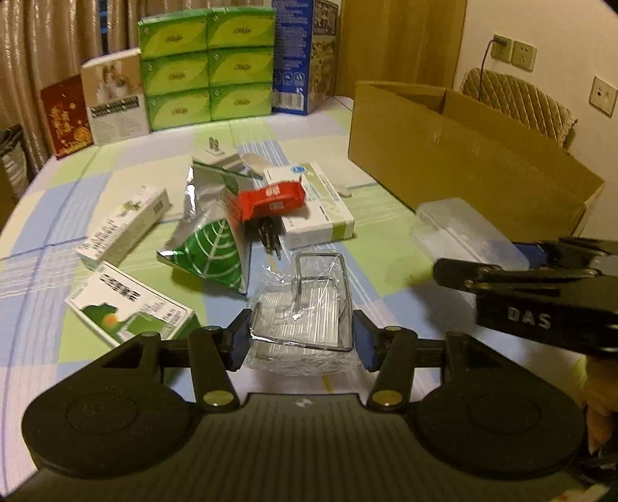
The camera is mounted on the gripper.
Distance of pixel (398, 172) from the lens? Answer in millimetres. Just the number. 338
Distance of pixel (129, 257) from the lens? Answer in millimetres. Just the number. 266
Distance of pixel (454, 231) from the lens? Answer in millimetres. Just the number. 179
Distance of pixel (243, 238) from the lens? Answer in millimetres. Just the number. 273
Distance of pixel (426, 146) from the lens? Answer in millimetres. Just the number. 275
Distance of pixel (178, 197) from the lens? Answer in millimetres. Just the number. 349
